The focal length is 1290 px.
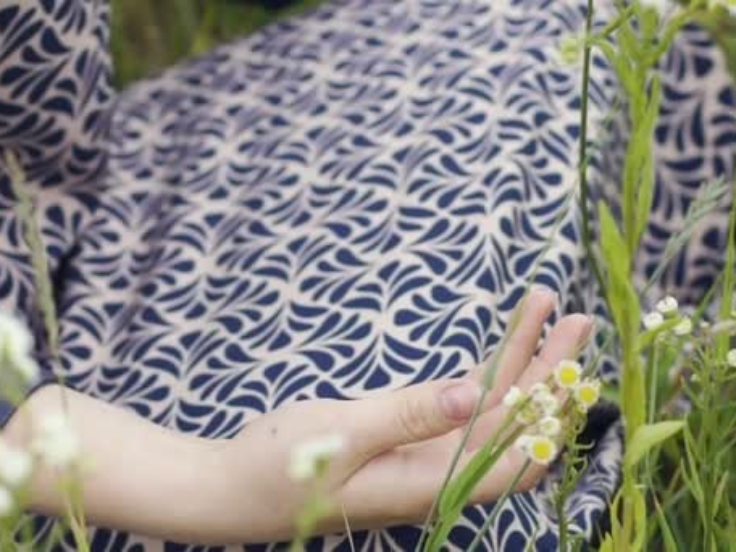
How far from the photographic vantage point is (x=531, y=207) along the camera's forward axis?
91cm

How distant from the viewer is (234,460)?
0.69 meters

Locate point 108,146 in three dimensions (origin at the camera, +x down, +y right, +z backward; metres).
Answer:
(-0.10, -0.20, -1.00)

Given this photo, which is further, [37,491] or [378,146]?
[378,146]

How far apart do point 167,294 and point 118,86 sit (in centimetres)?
60

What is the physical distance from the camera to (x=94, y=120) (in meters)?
0.97

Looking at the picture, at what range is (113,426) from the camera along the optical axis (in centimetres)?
72

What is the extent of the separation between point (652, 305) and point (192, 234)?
14.5 inches

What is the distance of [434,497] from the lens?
2.23 feet

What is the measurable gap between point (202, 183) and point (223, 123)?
7 centimetres

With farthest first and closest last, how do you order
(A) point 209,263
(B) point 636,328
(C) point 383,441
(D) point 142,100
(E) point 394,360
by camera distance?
(D) point 142,100
(A) point 209,263
(E) point 394,360
(C) point 383,441
(B) point 636,328

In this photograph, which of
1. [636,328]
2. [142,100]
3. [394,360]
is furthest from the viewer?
[142,100]

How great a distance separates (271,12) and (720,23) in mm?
480

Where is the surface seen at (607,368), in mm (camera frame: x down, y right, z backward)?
(67, 172, -923)

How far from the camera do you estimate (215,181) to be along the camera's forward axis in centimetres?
100

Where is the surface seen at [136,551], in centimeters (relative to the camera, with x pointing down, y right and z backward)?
(16, -14, -76)

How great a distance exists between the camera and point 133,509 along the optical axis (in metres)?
0.71

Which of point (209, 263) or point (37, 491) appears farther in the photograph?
point (209, 263)

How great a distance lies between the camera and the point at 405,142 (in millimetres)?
961

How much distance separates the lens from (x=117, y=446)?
2.35ft

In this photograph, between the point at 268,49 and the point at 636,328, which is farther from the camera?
the point at 268,49

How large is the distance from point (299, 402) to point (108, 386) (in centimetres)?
21

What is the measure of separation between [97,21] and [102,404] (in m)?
0.34
